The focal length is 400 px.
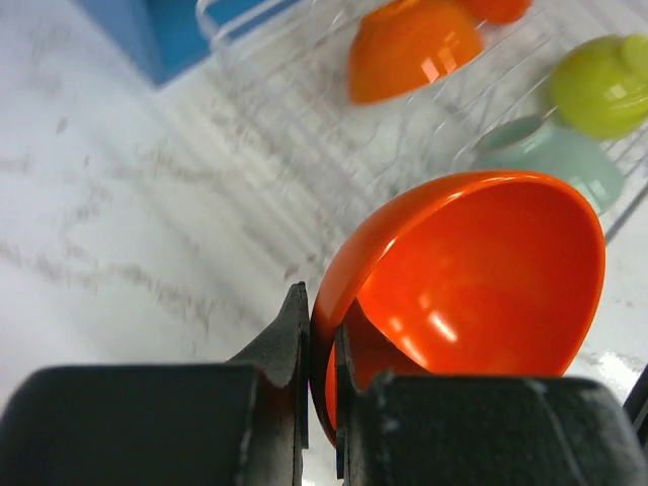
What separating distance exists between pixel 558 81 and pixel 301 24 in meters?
0.270

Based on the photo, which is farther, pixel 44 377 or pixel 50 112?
pixel 50 112

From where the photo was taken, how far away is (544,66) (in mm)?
455

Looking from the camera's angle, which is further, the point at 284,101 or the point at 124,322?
the point at 284,101

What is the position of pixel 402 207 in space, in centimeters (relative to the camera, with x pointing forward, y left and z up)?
(10.9, -2.0, 1.0)

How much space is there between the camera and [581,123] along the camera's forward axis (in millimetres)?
400

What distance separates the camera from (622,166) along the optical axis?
1.454 ft

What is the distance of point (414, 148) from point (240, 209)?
0.593 ft

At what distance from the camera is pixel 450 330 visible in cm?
17.3

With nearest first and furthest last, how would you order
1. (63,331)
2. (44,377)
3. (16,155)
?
(44,377) < (63,331) < (16,155)

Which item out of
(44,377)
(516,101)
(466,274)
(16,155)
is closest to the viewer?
(44,377)

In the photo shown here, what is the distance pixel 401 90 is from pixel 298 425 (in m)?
0.256

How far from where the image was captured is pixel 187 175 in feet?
1.119

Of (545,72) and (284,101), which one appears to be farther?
(545,72)

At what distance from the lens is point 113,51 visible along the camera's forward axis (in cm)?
35.5

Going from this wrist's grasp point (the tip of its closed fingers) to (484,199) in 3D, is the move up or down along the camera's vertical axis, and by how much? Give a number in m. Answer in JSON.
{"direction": "up", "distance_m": 0.034}

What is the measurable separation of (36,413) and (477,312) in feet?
0.535

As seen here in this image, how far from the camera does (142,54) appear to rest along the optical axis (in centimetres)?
31.7

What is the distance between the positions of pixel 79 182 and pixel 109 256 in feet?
0.223

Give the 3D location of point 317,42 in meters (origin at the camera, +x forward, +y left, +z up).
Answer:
(0.401, 0.013, 0.206)

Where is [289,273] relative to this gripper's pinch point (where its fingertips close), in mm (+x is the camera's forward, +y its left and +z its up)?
(189, 33, -6)

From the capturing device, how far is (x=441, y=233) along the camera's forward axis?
0.509 feet

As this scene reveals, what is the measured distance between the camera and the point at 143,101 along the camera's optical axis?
1.144ft

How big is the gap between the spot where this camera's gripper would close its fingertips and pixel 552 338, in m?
0.091

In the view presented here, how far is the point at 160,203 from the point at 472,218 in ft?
0.880

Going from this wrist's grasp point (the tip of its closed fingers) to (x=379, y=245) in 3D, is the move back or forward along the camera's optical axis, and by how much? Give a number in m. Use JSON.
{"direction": "back", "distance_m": 0.048}

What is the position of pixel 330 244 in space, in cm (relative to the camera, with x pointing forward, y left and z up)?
(35.2, -0.1, 0.0)
